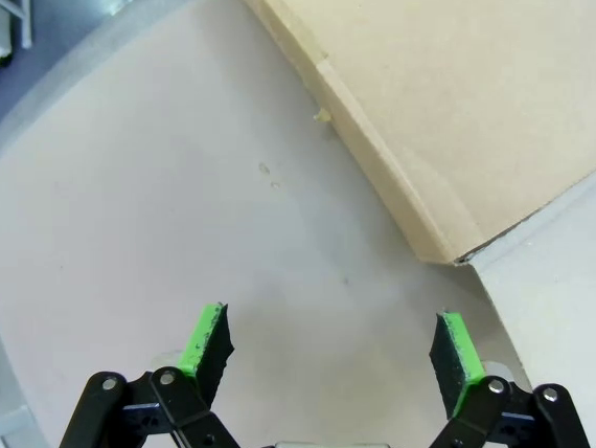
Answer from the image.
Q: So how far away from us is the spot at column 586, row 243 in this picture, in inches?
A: 4.8 inches
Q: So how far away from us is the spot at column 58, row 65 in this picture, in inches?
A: 52.2 inches
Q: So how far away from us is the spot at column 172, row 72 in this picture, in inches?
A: 10.8 inches
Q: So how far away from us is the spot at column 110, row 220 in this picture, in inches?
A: 10.7 inches
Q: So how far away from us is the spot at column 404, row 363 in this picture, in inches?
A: 9.0 inches
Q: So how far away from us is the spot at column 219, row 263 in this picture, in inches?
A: 10.0 inches
